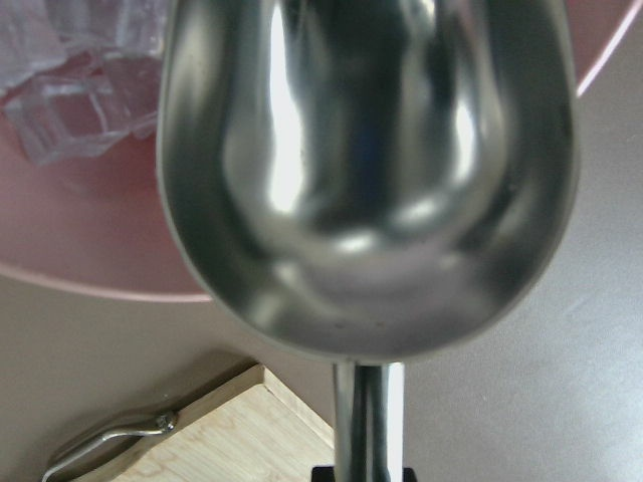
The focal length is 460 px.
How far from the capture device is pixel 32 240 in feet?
0.450

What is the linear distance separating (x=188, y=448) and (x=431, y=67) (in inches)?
9.59

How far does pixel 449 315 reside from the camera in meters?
0.123

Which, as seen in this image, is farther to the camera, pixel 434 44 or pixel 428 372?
pixel 428 372

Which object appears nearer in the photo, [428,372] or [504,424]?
[428,372]

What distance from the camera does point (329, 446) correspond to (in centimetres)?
29.0

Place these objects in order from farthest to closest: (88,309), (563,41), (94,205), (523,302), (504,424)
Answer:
(504,424) > (523,302) > (88,309) > (94,205) > (563,41)

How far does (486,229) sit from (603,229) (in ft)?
0.562

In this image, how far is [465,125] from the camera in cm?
13.7

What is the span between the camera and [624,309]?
297 mm

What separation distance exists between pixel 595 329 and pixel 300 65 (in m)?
0.273

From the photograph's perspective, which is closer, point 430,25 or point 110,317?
point 430,25

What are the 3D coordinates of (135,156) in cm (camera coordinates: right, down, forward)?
(-6.7, -3.0, 16.5)

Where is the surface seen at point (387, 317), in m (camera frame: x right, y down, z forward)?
(0.016, 0.020, 0.117)

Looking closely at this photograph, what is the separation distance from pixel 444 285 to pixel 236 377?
0.580 feet

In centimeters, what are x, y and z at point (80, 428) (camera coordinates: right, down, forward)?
(-14.2, 11.1, 27.2)

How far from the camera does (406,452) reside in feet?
1.088

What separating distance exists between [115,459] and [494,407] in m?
0.250

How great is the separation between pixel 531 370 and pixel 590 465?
14.3cm

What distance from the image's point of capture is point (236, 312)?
0.388 ft

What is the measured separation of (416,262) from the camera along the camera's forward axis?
126 mm

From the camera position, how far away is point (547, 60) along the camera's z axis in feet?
0.426

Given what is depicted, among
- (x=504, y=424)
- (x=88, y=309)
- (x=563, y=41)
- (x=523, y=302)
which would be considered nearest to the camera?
(x=563, y=41)
